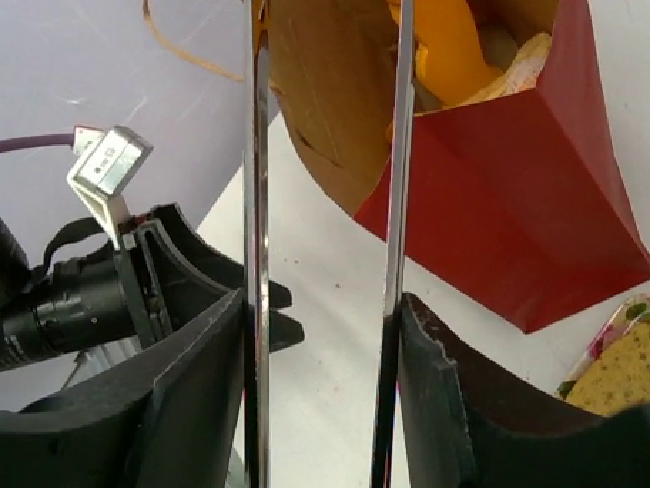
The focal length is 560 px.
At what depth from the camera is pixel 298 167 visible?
0.686 metres

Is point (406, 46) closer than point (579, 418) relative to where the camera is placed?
No

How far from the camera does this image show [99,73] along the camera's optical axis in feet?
2.077

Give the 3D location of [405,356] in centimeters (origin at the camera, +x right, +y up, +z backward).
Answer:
(1.8, -2.4, -12.1)

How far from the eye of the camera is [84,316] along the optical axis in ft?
1.167

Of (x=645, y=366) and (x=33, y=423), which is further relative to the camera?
(x=645, y=366)

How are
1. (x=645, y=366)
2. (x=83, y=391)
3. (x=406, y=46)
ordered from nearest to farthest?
(x=83, y=391)
(x=406, y=46)
(x=645, y=366)

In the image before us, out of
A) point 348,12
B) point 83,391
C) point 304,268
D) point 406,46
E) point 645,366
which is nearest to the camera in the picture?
point 83,391

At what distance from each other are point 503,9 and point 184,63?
1.281 ft

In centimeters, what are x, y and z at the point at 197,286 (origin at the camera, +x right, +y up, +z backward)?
(-7.7, -2.5, -33.9)

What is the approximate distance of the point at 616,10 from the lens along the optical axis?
492 mm

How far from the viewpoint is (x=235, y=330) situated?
0.414 ft

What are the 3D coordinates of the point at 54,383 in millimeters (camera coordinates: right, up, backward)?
(-395, -203, -828)

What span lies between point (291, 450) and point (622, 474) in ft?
1.852

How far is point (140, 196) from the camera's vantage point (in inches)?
29.02

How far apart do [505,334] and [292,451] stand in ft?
0.804

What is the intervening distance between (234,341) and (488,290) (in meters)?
0.269

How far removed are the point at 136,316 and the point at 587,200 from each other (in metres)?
0.270

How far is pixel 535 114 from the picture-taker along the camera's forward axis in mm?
234

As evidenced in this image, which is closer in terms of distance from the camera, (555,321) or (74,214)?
(555,321)

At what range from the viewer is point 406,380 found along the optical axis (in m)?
0.119

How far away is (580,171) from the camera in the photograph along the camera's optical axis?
273 mm

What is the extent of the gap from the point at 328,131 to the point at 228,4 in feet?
1.349
